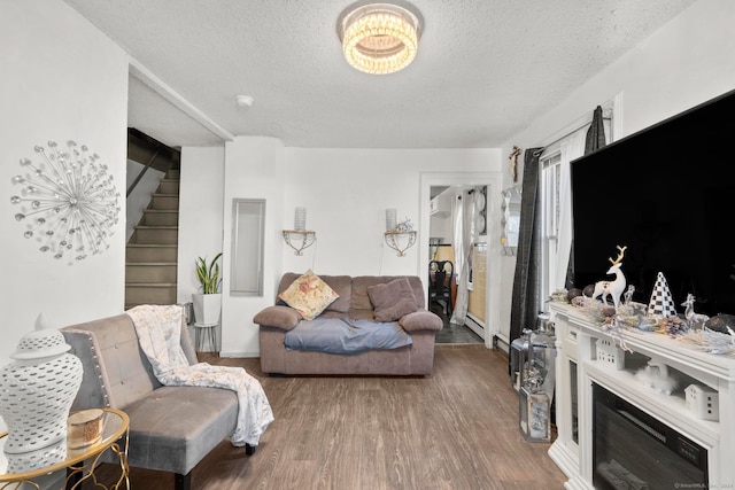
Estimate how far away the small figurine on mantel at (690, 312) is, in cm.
121.4
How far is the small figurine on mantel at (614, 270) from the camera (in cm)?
154.3
